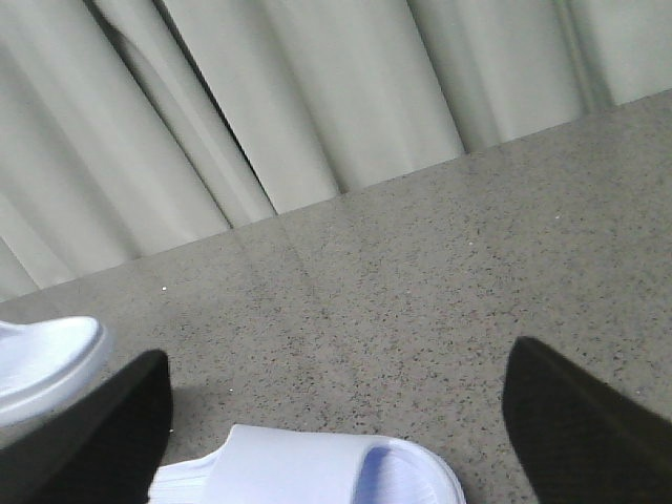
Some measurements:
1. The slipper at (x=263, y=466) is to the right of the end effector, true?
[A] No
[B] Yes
[A] No
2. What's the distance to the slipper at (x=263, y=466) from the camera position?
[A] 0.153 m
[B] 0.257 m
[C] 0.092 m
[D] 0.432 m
[B] 0.257 m
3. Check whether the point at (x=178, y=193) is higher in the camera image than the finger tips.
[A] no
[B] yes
[B] yes
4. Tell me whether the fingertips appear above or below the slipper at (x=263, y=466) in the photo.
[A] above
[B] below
[A] above
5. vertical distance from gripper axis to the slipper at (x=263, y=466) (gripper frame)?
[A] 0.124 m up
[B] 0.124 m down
[B] 0.124 m down
